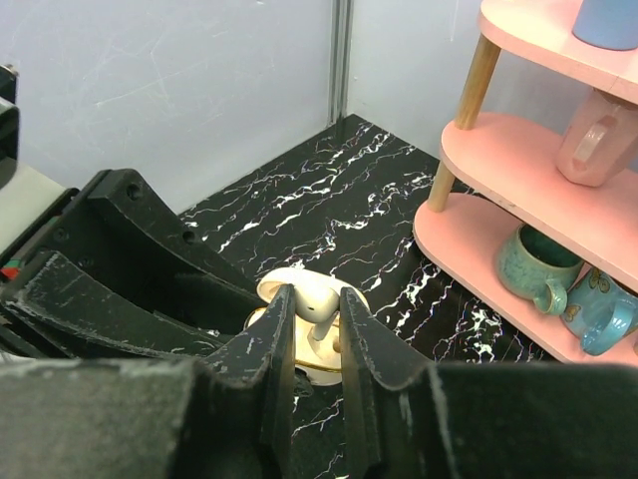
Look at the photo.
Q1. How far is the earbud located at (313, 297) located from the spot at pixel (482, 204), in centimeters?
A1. 63.3 cm

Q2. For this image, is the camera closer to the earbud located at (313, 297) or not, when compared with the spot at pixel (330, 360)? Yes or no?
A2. yes

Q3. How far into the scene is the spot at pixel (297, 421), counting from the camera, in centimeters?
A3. 48.2 cm

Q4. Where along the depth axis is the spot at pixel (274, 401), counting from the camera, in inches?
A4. 2.5 in

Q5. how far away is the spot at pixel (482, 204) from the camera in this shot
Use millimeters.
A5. 701 mm

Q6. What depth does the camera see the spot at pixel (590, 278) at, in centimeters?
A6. 48.9 cm

